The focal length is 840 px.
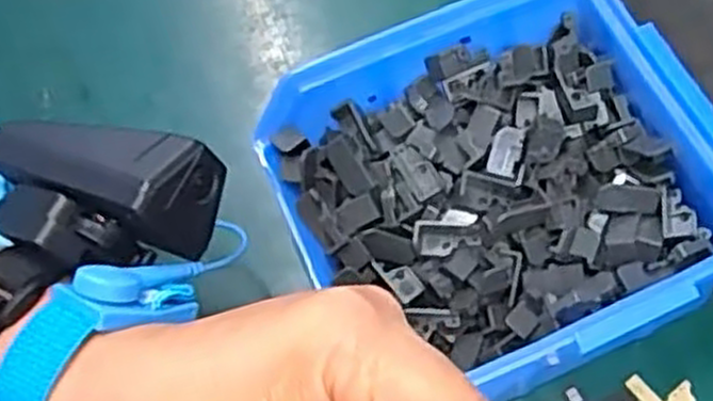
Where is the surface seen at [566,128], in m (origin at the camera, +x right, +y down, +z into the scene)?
(0.073, -0.025, 0.289)

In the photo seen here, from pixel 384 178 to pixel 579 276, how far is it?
7.3 centimetres

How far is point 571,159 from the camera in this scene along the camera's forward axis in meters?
0.28

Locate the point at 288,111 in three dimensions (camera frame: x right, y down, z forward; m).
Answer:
(-0.022, -0.030, 0.290)

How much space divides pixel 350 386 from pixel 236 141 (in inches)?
7.25

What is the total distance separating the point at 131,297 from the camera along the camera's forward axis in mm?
227

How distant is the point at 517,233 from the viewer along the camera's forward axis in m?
0.28

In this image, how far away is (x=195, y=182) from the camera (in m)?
0.24

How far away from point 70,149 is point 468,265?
0.13m

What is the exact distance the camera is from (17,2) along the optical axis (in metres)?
0.41

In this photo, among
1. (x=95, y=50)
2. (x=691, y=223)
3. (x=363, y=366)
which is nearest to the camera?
(x=363, y=366)

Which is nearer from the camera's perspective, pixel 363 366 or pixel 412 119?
pixel 363 366

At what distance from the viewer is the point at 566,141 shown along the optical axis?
29.0 centimetres

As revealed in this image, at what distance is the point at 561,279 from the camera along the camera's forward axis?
27.2 cm

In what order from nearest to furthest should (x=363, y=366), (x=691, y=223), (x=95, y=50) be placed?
(x=363, y=366), (x=691, y=223), (x=95, y=50)

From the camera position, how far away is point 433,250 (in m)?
0.28

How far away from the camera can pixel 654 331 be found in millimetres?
289

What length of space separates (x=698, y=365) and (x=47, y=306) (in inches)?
8.20

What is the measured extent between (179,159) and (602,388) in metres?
0.16

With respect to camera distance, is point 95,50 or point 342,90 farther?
point 95,50

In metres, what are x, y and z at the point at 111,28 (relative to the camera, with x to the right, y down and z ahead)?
(-0.110, -0.078, 0.399)

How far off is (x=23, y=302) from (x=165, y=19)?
0.20 m

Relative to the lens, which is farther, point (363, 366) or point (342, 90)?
point (342, 90)
